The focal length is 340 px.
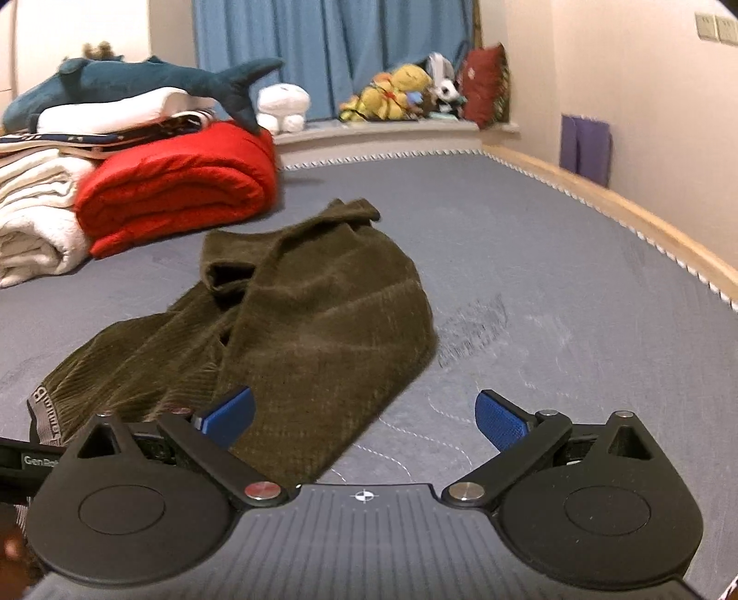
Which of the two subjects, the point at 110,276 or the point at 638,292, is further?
the point at 110,276

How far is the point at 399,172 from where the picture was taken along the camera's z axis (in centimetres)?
110.9

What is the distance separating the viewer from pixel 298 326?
0.422 m

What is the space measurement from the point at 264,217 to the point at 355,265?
0.453 meters

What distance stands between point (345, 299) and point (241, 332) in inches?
5.64

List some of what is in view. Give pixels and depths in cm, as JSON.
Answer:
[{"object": "pants", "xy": [314, 323], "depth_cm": 42.4}, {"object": "purple bag", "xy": [584, 148], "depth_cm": 100.5}, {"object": "red folded blanket", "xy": [175, 185], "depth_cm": 72.5}, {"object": "blue shark plush", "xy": [139, 83], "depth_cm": 71.6}]

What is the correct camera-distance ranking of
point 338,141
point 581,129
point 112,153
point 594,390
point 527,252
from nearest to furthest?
point 594,390
point 527,252
point 112,153
point 581,129
point 338,141

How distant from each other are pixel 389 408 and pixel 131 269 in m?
0.719

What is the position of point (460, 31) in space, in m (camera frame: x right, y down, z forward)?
(0.549, -1.701, 1.516)

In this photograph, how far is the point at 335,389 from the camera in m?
0.333

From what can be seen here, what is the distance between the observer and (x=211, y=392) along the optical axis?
1.120 feet

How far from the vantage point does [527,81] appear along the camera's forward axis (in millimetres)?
1165

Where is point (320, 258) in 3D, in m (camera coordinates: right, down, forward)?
(-0.077, -0.086, 0.538)

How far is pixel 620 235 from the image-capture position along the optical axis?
2.098 ft

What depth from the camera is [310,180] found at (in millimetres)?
1128

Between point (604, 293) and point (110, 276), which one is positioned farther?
point (110, 276)

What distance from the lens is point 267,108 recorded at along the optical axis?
1.194 m

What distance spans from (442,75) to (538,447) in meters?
1.870
